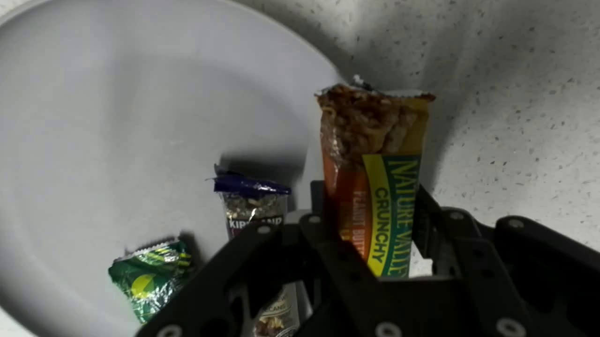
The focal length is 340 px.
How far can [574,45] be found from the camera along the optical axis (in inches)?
7.02

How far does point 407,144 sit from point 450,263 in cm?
4.9

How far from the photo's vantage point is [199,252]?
222 millimetres

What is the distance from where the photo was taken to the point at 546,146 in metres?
0.200

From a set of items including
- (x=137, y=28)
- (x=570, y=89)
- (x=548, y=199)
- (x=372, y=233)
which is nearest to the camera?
(x=372, y=233)

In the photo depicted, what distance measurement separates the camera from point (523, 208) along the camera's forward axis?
21.7 centimetres

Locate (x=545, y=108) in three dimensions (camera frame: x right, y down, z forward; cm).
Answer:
(13.6, -3.1, 19.1)

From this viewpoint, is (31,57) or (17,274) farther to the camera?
(17,274)

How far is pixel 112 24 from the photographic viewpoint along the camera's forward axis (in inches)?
6.47

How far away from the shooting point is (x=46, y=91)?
18.0cm

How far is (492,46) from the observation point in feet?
0.585

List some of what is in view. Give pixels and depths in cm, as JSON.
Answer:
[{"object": "Nature Valley bar", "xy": [372, 173], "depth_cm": 13.6}]

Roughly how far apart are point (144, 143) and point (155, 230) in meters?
0.058

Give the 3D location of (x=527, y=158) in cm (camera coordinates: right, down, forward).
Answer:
(13.3, -0.3, 20.3)

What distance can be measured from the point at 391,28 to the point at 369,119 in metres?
0.071

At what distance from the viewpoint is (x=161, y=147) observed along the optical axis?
7.67 inches

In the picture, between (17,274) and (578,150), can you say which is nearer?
(578,150)

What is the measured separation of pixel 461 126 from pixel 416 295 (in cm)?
13.5
